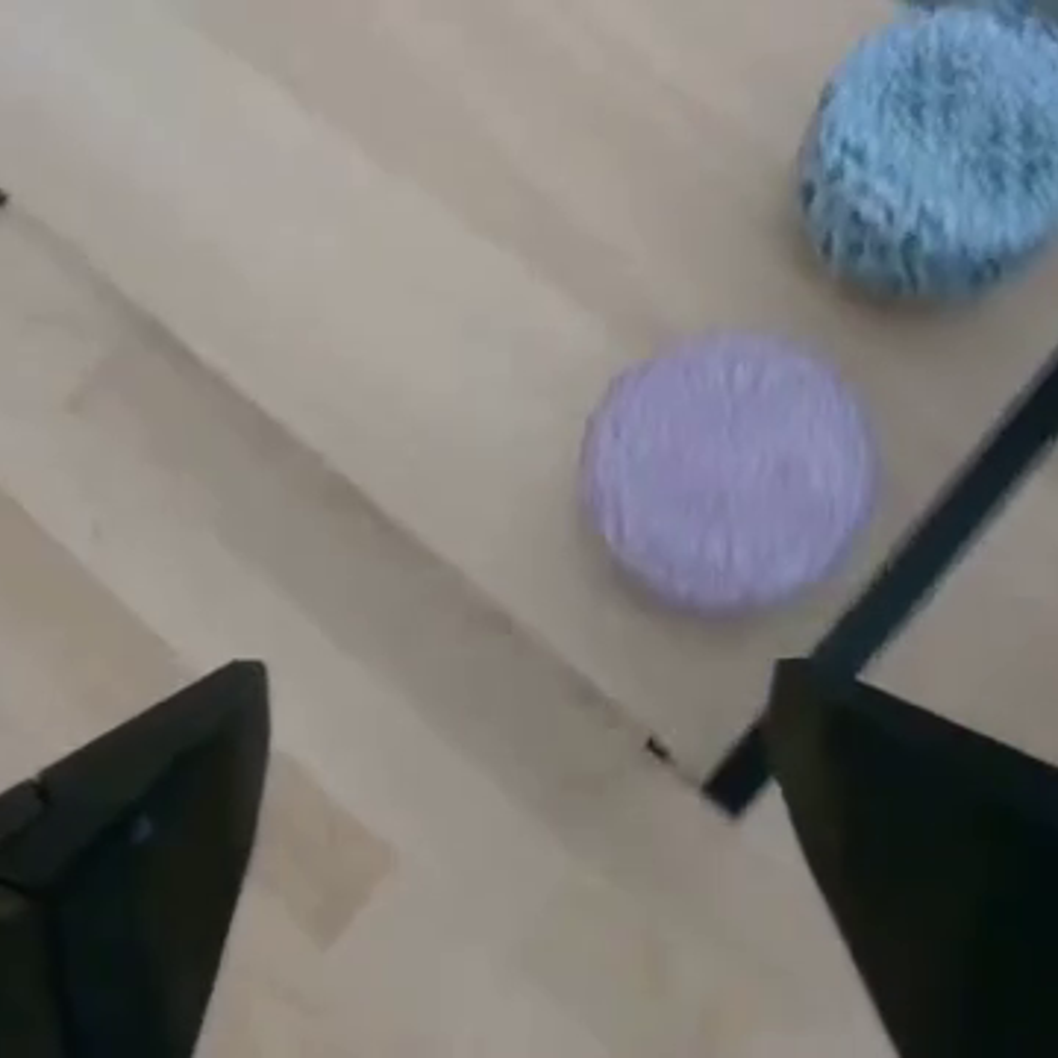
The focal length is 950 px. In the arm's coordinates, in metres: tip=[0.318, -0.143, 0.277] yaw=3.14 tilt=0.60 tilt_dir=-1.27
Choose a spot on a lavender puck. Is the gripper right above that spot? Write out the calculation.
Lavender puck: at (727, 468)
Going straight down, the gripper lands at: (592, 729)
Offset right in the picture: about 0.036 m
Offset up in the picture: about 0.053 m
Picture right, in the arm's axes = (cos(yaw), sin(yaw)) = (cos(3.14), sin(3.14)) = (-1.000, 0.002)
Picture up, in the arm's axes = (-sin(yaw), cos(yaw)) = (-0.002, -1.000)
Move = offset right * picture right + offset up * picture up = 0.036 * (-1.000, 0.002) + 0.053 * (-0.002, -1.000) = (-0.036, -0.053) m
Target = tip + move = (0.318, -0.143) + (-0.036, -0.053) = (0.282, -0.196) m
Length of the move = sqrt((-0.036)^2 + (-0.053)^2) = 0.064 m
Lined up (within 0.02 m)? 0.064 >= 0.02, so no
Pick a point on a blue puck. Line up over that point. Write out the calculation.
Blue puck: at (959, 148)
Going straight down, the gripper lands at: (592, 729)
Offset right in the picture: about 0.091 m
Offset up in the picture: about 0.125 m
Picture right, in the arm's axes = (cos(yaw), sin(yaw)) = (cos(3.14), sin(3.14)) = (-1.000, 0.002)
Picture up, in the arm's axes = (-sin(yaw), cos(yaw)) = (-0.002, -1.000)
Move = offset right * picture right + offset up * picture up = 0.091 * (-1.000, 0.002) + 0.125 * (-0.002, -1.000) = (-0.091, -0.125) m
Target = tip + move = (0.318, -0.143) + (-0.091, -0.125) = (0.227, -0.268) m
Length of the move = sqrt((-0.091)^2 + (-0.125)^2) = 0.155 m
Lined up before moving (within 0.02 m)? 0.155 >= 0.02, so no
